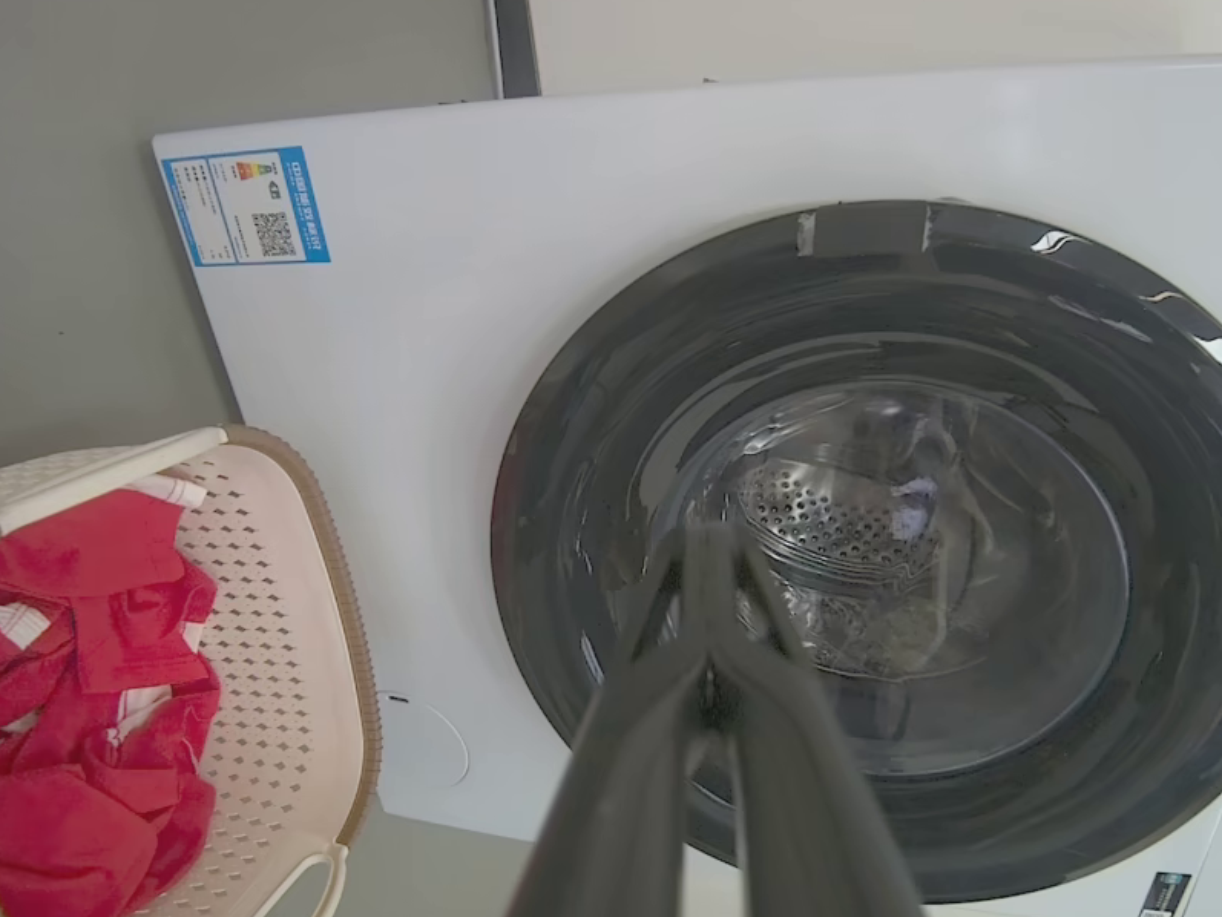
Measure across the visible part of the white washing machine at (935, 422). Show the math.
Actual span: about 49.1 cm
Edge pixels: (926, 75), (948, 901)
Apparent span = sqrt((948 - 926)^2 + (901 - 75)^2) = 826 px
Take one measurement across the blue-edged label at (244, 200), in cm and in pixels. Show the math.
Actual span: about 6.2 cm
Edge pixels: (240, 153), (251, 263)
Apparent span = sqrt((251 - 240)^2 + (263 - 153)^2) = 111 px
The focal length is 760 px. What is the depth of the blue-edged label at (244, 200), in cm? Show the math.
Distance = focal length * actual span / apparent span = 760 * 6.2 / 111 = 42.5 cm
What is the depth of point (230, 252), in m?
0.452
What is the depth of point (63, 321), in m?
0.404
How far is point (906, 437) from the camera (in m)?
0.470
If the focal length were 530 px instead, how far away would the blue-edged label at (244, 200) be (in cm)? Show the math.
Distance = focal length * actual span / apparent span = 530 * 6.2 / 111 = 29.6 cm
